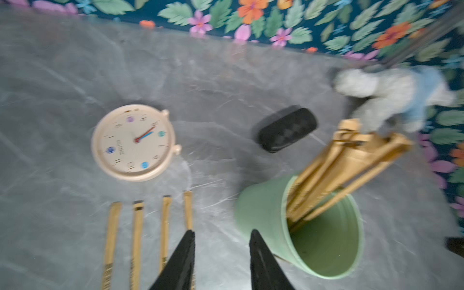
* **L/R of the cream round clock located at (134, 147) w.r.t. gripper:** Left
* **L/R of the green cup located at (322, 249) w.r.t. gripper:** Right
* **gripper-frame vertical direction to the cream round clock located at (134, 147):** Down
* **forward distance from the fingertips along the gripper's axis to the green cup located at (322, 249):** 6.8 centimetres
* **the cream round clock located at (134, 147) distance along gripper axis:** 18.1 centimetres
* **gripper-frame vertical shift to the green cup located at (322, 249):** Down by 11.9 centimetres
